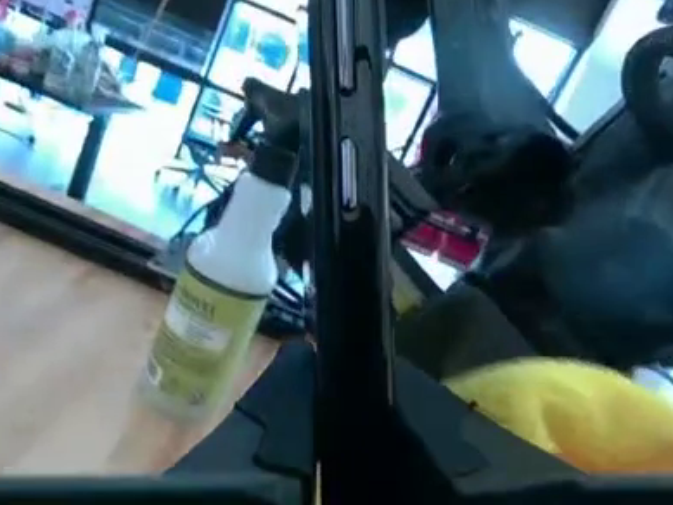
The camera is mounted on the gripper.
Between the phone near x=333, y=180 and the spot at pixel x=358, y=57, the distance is 1.8 cm.
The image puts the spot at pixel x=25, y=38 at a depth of 197.2 cm.
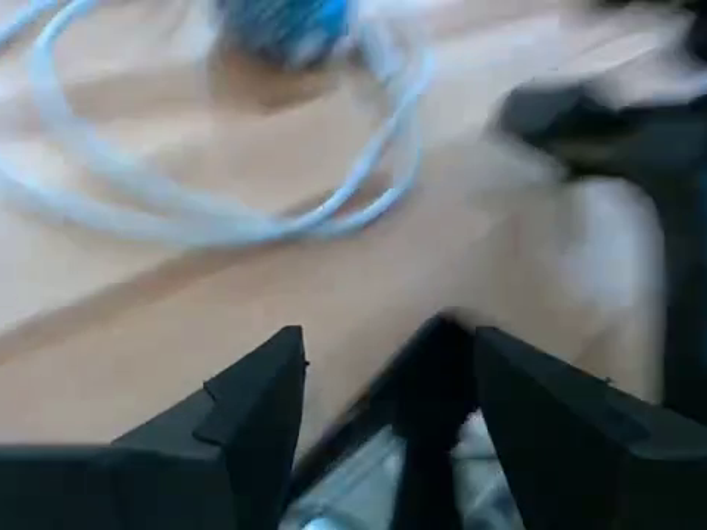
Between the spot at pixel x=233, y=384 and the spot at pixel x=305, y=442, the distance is 4.3 cm.
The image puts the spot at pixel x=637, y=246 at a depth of 17.6 cm.
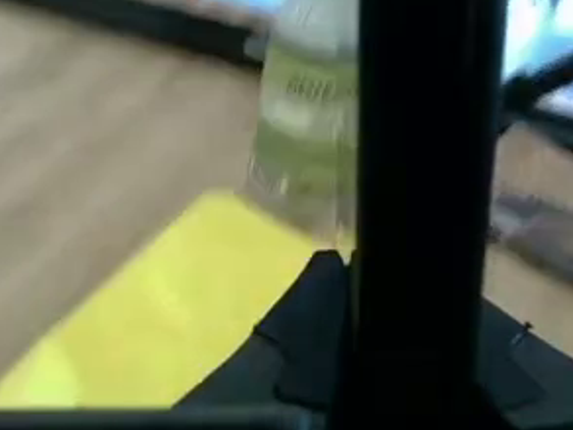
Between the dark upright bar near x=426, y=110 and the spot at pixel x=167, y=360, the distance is 26.1 cm.
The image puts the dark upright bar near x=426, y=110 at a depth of 5.3 cm.
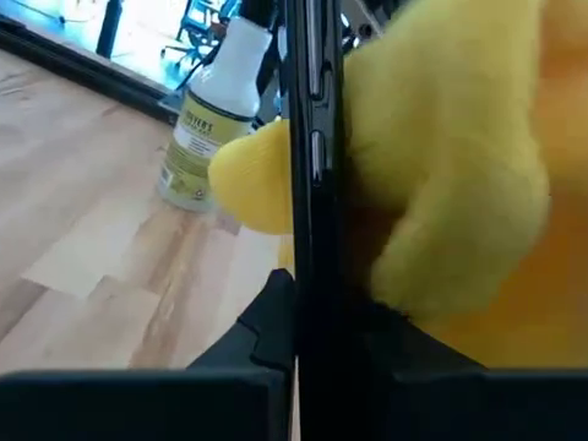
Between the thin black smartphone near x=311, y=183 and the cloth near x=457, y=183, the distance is 3.0 cm.
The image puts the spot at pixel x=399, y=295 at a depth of 9.0 cm.
